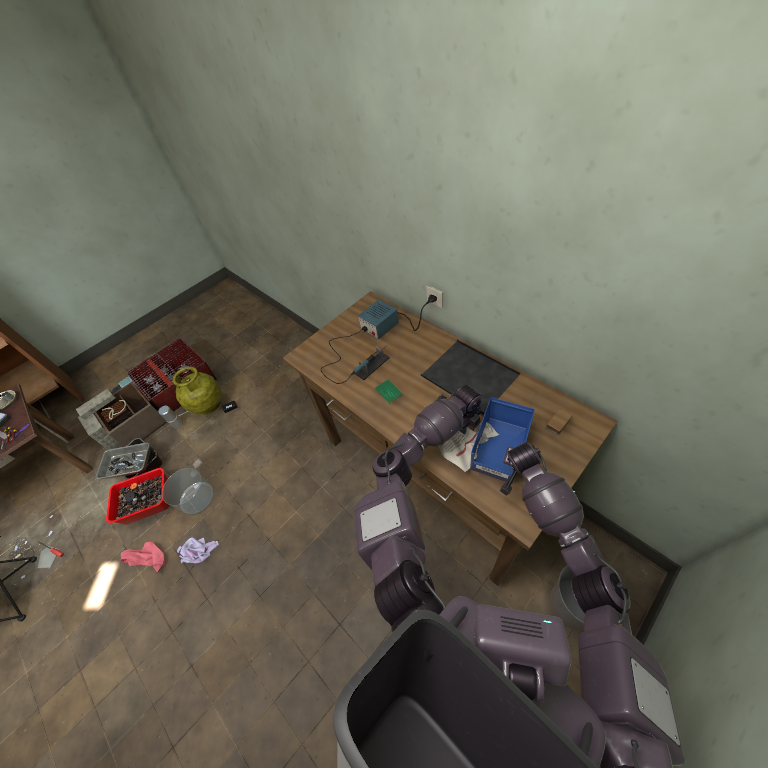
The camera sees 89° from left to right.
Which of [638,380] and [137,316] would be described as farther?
[137,316]

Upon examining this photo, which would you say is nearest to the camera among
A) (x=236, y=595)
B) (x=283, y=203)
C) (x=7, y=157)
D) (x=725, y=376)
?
(x=725, y=376)

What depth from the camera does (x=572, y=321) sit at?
1263mm

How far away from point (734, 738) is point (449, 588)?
1.121 m

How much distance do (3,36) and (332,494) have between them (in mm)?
2972

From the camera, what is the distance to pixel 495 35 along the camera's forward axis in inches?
35.69

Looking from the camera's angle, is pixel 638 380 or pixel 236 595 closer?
pixel 638 380

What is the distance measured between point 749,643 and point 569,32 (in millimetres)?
1456

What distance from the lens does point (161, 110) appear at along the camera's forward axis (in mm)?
2403

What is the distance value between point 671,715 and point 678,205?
1.023 metres

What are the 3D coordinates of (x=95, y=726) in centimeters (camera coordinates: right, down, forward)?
(-122.7, 145.7, 165.5)

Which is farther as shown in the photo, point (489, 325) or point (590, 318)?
point (489, 325)

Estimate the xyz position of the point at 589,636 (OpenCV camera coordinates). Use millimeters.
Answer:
(430, 528, 813)

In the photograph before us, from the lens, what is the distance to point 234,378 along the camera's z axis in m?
2.810

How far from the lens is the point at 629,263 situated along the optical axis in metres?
1.022

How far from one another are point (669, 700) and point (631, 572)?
1219mm

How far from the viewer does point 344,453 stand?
91.46 inches

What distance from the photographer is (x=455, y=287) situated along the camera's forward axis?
155.2 centimetres

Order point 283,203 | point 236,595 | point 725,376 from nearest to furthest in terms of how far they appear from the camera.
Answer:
point 725,376 < point 236,595 < point 283,203

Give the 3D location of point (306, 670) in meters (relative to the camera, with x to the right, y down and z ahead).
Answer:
(-0.336, 1.242, 1.687)

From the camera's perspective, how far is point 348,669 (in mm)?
1672

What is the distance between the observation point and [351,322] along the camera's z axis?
1.870 metres

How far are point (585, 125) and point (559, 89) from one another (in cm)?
10.0
